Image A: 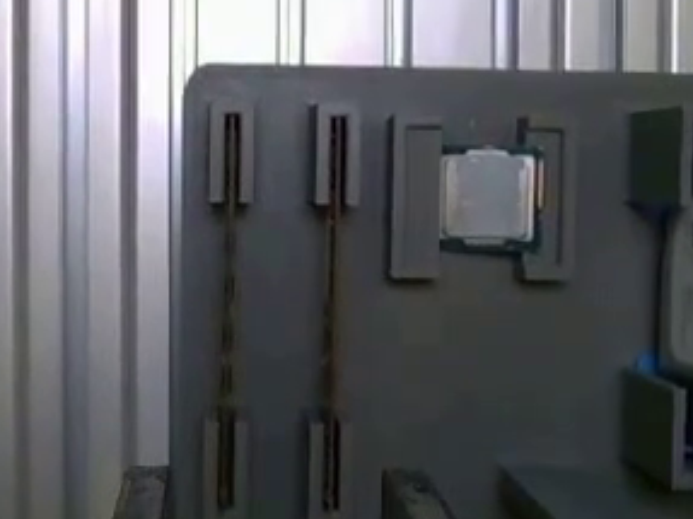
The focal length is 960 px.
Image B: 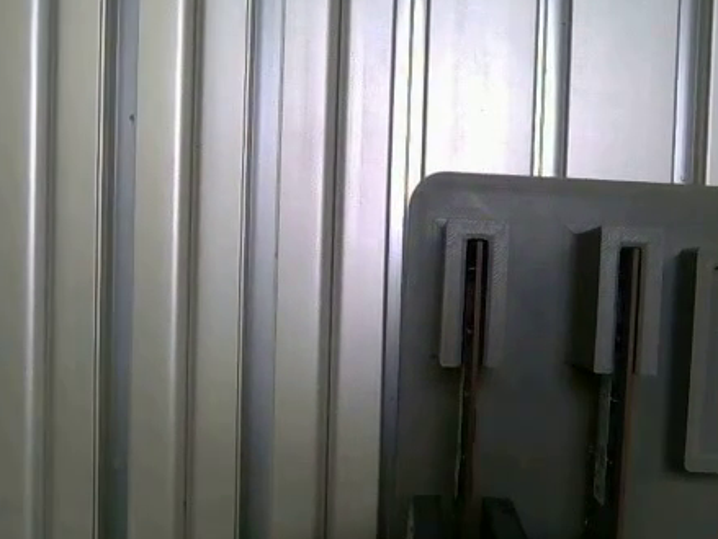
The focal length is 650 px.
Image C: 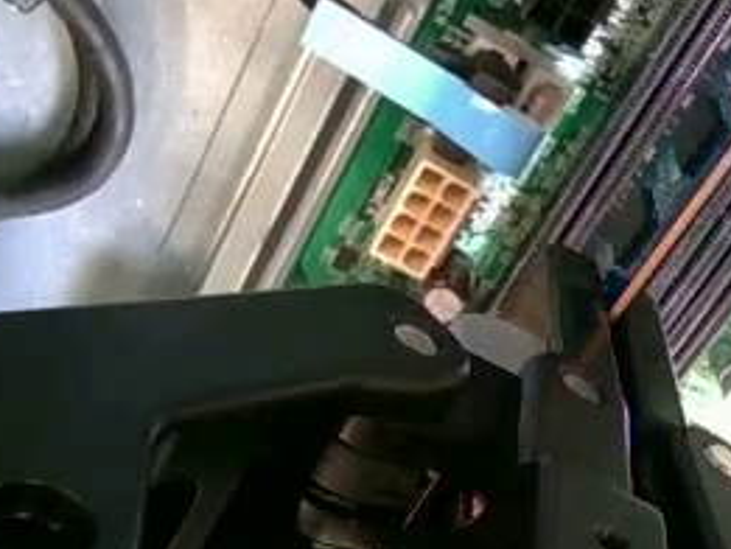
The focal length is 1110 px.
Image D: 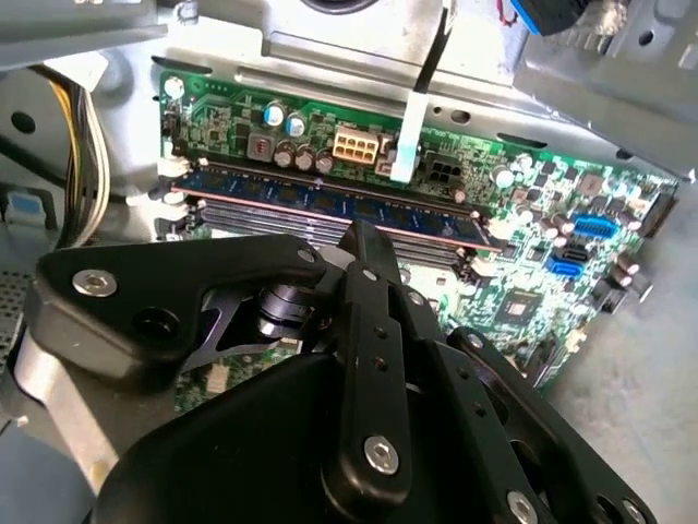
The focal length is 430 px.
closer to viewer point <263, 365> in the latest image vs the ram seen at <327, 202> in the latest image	the ram seen at <327, 202> in the latest image
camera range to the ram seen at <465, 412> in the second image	165 mm
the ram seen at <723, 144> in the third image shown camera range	168 mm
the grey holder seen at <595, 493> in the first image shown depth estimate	339 mm
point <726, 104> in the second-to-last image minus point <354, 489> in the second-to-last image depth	56 mm
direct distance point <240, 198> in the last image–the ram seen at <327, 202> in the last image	36 mm
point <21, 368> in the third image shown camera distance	84 mm
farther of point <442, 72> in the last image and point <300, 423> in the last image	point <442, 72> in the last image
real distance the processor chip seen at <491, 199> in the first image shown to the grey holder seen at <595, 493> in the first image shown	105 mm
